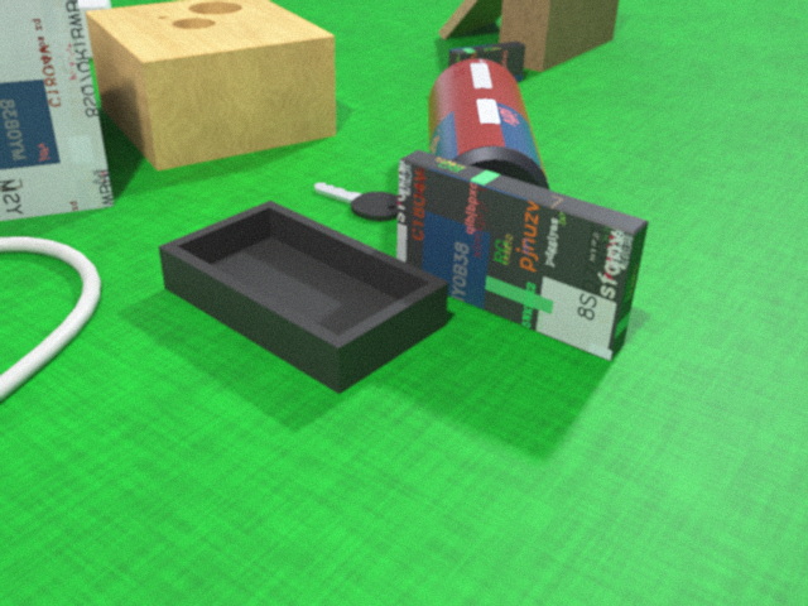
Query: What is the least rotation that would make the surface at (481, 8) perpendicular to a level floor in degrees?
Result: 39°
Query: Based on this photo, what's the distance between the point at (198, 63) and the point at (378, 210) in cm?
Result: 12.5 cm
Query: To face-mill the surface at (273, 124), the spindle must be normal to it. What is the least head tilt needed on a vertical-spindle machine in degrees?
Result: 90°
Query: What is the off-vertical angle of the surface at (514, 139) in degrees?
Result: 69°
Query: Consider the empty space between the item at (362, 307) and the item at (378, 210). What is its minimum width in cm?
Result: 4.5 cm
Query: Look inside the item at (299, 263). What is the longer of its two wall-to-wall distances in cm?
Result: 9.4 cm
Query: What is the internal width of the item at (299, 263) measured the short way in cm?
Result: 5.0 cm
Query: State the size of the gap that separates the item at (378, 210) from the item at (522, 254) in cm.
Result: 4.3 cm
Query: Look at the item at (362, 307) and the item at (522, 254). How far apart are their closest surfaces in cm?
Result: 1.5 cm
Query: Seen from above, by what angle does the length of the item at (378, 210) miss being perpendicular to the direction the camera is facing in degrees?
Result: 34°
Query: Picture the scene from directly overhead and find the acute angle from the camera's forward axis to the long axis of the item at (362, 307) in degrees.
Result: 50°
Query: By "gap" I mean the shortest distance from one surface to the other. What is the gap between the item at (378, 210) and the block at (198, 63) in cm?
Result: 6.1 cm
